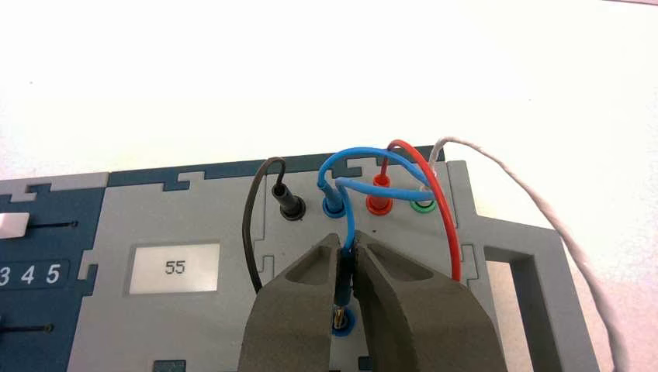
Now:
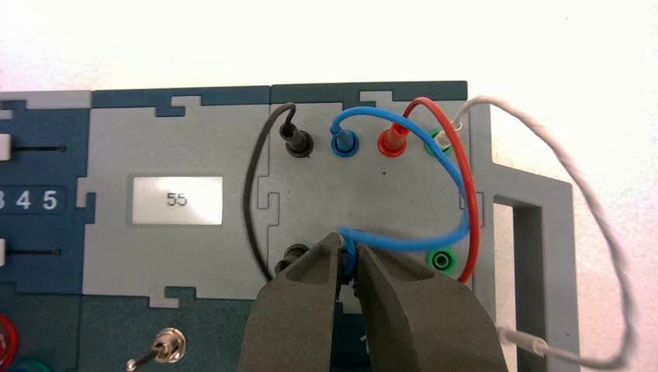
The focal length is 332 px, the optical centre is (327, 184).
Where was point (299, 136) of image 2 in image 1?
[292, 200]
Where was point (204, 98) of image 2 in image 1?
[207, 173]
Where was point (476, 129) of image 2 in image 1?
[456, 184]
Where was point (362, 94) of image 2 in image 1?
[349, 161]
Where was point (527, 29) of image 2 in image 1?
[497, 108]
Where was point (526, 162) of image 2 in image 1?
hidden
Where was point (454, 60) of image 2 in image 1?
[436, 137]
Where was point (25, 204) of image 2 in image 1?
[29, 279]
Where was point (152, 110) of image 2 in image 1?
[160, 185]
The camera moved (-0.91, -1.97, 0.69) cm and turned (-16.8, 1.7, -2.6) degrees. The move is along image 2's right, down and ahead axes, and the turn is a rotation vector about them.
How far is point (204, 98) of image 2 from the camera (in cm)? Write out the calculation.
In image 1: (207, 173)
Lens distortion: small
Without the rotation = (207, 173) rotated by (16.8, -1.7, 2.6) degrees = (191, 65)
Parallax in y = 65 - 98 = -33 px
Pixels from centre = 65 - 184 = -119 px
Depth = (focal length × move down - pixels from centre × move ahead) / parallax = (332 × (-1.97) - (-119) × 0.69) / (-33) = (-654.04 - (-82.11)) / (-33) = -571.93 / (-33) = 17.3 cm
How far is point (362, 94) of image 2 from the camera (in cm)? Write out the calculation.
In image 1: (349, 161)
Lens distortion: small
Without the rotation = (349, 161) rotated by (16.8, -1.7, 2.6) degrees = (344, 59)
Parallax in y = 59 - 94 = -35 px
Pixels from centre = 59 - 184 = -125 px
Depth = (focal length × move down - pixels from centre × move ahead) / parallax = (332 × (-1.97) - (-125) × 0.69) / (-35) = (-654.04 - (-86.25)) / (-35) = -567.79 / (-35) = 16.2 cm
